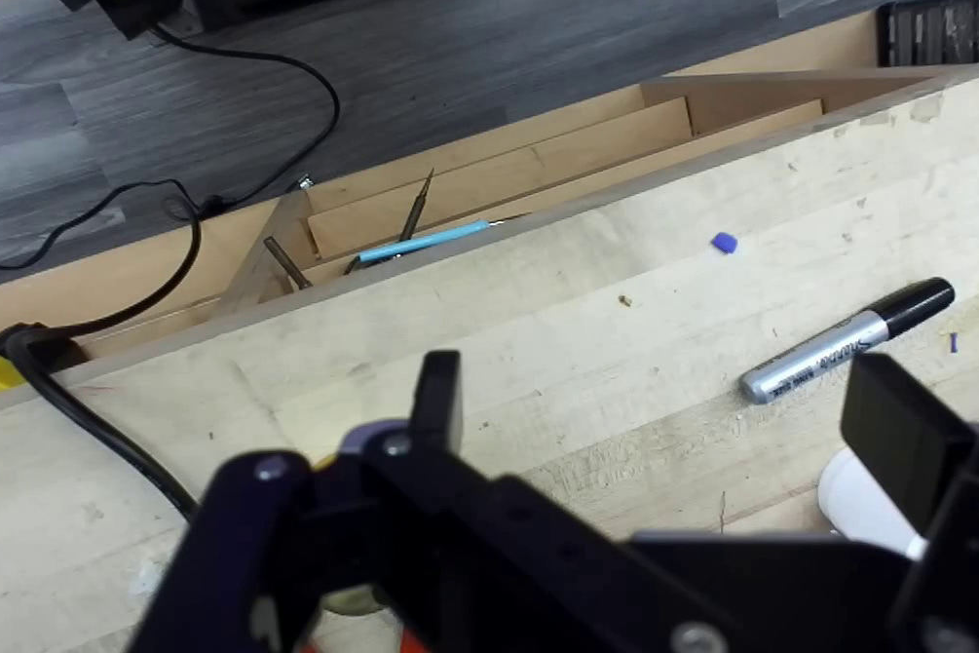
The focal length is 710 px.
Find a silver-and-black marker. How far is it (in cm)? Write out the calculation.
Pixel: (904, 308)
Edge pixels: (743, 393), (950, 285)
Apparent size = √((950 - 743)² + (393 - 285)²) = 233 px
Actual size ≈ 14.1 cm
Distance from the camera = focal length · actual size / apparent size = 710 · 14.1 / 233 = 43.0 cm
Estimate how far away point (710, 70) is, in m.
1.119
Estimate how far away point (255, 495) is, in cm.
10.0
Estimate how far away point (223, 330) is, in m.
0.360
